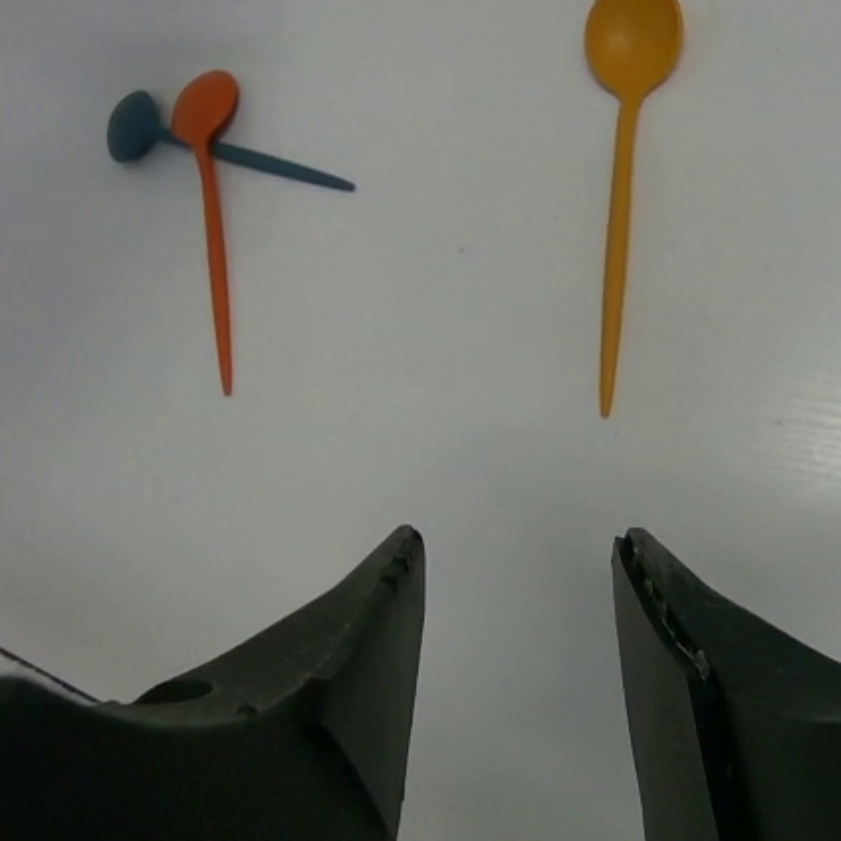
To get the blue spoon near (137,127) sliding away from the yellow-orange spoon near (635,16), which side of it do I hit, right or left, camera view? Right
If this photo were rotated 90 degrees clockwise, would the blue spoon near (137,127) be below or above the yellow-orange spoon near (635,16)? Above
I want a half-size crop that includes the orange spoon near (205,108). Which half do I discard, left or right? Right
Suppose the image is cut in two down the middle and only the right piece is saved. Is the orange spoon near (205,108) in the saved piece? No
